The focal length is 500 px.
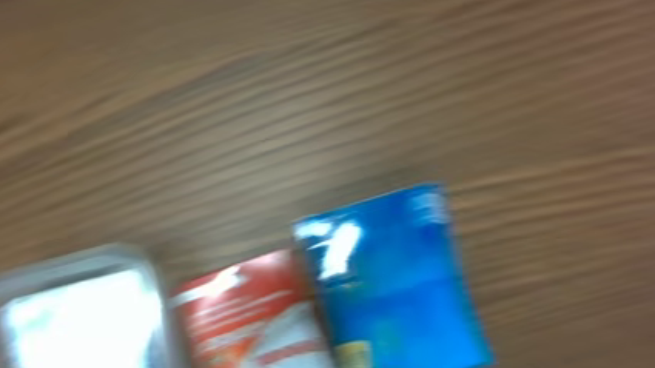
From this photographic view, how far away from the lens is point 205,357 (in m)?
0.28

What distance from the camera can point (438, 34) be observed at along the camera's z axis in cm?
35.1

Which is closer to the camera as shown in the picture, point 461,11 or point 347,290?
point 347,290

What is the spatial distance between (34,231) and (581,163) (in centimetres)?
36.1

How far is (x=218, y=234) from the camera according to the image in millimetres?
318

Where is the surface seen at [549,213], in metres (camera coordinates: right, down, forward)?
(0.141, 0.020, 0.341)

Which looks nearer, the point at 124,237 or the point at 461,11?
the point at 124,237

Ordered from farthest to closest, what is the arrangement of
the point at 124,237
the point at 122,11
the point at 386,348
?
the point at 122,11
the point at 124,237
the point at 386,348

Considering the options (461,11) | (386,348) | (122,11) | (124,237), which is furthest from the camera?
(461,11)

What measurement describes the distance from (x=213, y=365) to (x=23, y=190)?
17.3 centimetres

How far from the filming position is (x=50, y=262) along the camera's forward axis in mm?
304

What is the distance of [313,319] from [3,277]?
0.20 metres

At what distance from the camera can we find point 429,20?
0.35m

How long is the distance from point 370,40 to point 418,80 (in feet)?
0.14

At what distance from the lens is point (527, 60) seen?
0.35 metres

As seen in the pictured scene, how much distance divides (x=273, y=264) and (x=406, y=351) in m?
0.09

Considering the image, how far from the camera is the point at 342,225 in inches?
11.72

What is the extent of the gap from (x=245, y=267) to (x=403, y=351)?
10.3cm

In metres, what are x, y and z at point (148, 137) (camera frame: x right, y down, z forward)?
(-0.119, -0.031, 0.322)

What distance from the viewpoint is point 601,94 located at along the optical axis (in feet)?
1.17

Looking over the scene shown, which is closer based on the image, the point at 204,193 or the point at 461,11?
the point at 204,193

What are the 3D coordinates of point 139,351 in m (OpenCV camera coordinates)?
(-0.104, 0.093, 0.261)

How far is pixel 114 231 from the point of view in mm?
312
